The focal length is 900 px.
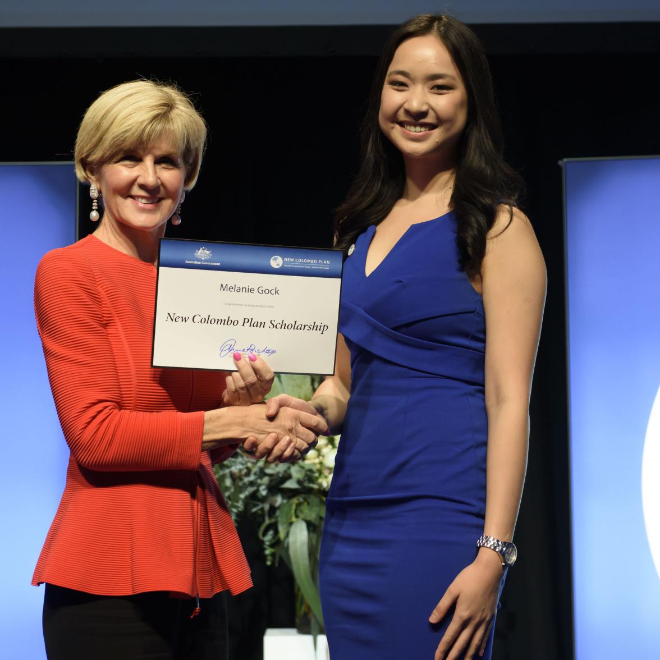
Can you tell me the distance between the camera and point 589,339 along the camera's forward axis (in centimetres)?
336

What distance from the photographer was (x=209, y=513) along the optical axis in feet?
5.26

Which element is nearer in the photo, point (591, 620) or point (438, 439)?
point (438, 439)

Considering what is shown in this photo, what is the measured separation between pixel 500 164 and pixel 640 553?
6.90 feet

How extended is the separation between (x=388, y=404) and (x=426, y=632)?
38 cm

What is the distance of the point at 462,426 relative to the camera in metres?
1.51

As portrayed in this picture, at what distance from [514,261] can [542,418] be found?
2.52 meters

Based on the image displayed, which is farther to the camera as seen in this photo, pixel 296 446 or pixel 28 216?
pixel 28 216

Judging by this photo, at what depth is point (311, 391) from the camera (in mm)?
3283

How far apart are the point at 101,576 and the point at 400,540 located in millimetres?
497

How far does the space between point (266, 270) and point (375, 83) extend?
1.59ft

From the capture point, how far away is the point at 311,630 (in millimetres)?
3350

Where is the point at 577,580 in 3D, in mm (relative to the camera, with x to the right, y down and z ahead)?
(902, 913, 3270)

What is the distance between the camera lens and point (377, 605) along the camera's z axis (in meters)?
1.49

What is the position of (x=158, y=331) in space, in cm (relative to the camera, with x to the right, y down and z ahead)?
(-29, 0, 152)

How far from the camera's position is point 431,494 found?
149 cm

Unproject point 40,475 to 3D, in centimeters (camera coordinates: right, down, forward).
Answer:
(-103, 52, 319)

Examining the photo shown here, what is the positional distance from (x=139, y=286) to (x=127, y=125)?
0.95 ft

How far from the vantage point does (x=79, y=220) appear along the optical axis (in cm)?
365

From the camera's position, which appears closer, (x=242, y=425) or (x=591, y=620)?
(x=242, y=425)

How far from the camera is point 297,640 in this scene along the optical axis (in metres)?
3.35
